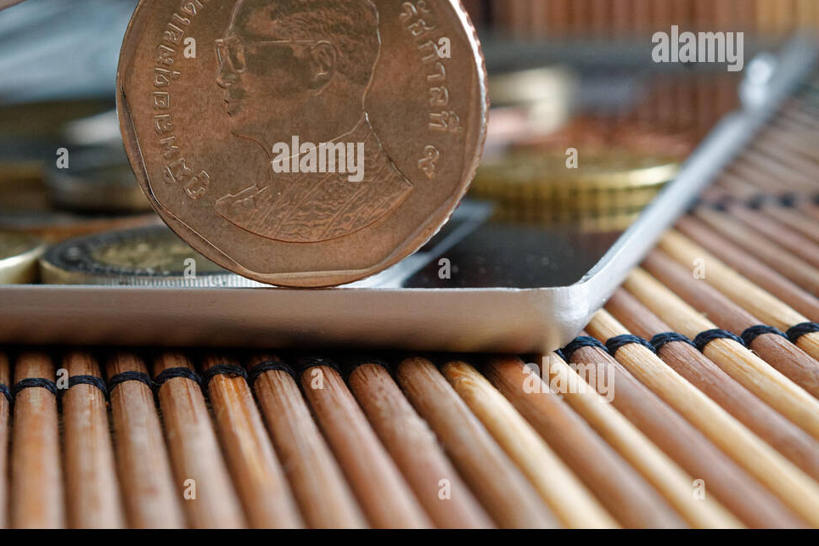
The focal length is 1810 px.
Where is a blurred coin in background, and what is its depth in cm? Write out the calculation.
Location: (134, 261)
Endpoints: (43, 255), (258, 284)
Apparent size = sqrt((258 - 43)^2 + (284 - 255)^2) = 217 px
Actual size: about 1.5 cm
Depth = focal length * actual size / apparent size = 1810 * 1.5 / 217 = 12.5 cm
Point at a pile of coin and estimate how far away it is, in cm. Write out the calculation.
Location: (582, 175)
Endpoints: (474, 193), (686, 155)
Apparent size = sqrt((686 - 474)^2 + (193 - 155)^2) = 215 px
Actual size: about 1.9 cm
Depth = focal length * actual size / apparent size = 1810 * 1.9 / 215 = 16.0 cm
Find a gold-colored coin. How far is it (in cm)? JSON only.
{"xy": [302, 97], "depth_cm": 11.5}
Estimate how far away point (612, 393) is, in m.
0.11
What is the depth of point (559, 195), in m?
0.15
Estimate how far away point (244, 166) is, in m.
0.12
